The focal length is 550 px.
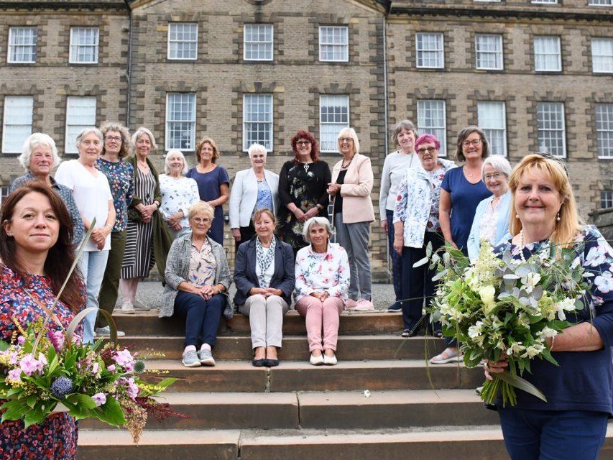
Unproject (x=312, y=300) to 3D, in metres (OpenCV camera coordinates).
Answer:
(0.06, 0.72, 5.68)

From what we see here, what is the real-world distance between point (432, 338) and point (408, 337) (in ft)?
2.09

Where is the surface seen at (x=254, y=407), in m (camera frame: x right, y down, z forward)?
(-0.43, 1.46, 4.51)

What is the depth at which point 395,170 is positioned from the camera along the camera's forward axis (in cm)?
675

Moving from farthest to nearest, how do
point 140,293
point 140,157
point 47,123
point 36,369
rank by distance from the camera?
1. point 47,123
2. point 140,293
3. point 140,157
4. point 36,369

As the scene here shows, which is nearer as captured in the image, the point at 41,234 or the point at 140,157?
the point at 41,234

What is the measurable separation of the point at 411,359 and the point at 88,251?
3.37 meters

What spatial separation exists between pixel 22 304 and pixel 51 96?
2241cm

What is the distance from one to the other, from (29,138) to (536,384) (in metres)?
4.49

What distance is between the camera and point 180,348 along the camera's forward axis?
5.59 meters

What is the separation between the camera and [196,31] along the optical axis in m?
21.9

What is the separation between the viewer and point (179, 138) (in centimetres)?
2147

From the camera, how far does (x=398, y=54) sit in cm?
2250

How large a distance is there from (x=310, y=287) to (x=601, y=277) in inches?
158

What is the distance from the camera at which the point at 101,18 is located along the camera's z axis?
72.7 feet

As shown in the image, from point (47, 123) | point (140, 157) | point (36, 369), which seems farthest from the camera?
point (47, 123)

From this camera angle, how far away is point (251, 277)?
5.90m

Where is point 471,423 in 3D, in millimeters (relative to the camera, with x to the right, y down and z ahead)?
(1371, 1615, 4611)

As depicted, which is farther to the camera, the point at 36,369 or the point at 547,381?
the point at 547,381

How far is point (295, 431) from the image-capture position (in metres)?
4.41

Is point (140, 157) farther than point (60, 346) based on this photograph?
Yes

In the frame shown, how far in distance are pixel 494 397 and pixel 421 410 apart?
8.23ft

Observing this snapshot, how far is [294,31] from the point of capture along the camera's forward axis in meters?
22.0
